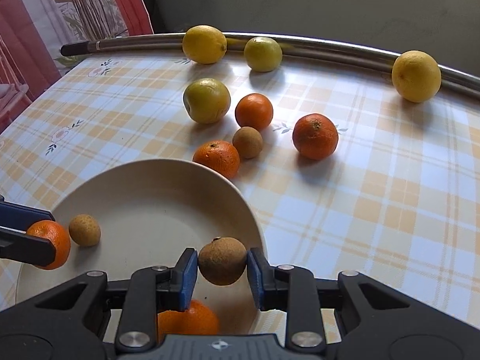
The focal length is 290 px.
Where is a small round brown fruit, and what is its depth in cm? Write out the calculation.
Pixel: (222, 257)
Edge pixels: (222, 237), (222, 285)
Apparent size = 285 - 237 = 48 px
Physical size ≈ 2.3 cm
Depth = focal length · physical size / apparent size = 290 · 2.3 / 48 = 13.9 cm
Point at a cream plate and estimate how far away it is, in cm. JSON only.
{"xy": [155, 209], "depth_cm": 23.7}
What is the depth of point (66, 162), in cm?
31.6
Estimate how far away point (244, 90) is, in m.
0.327
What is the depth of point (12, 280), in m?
0.222
